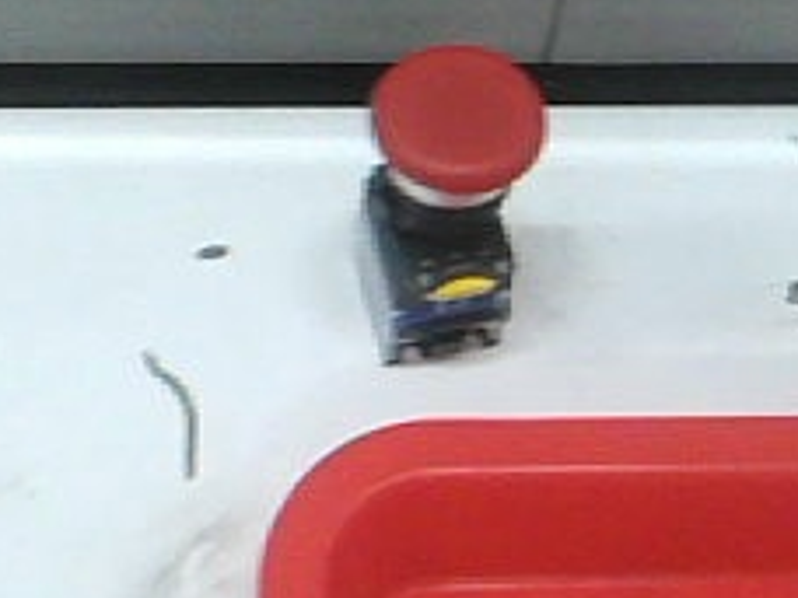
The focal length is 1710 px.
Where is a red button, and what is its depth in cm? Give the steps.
Position in the image: (460, 124)
Edges: (376, 122), (544, 122)
Size in pixels = 544 − 376 = 168 px
Real size ≈ 3.6 cm
Distance = focal length × real size / size in pixels = 1710 × 3.6 / 168 = 36.6 cm
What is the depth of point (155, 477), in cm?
39.0
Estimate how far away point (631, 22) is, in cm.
45.3
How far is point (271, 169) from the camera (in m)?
0.449
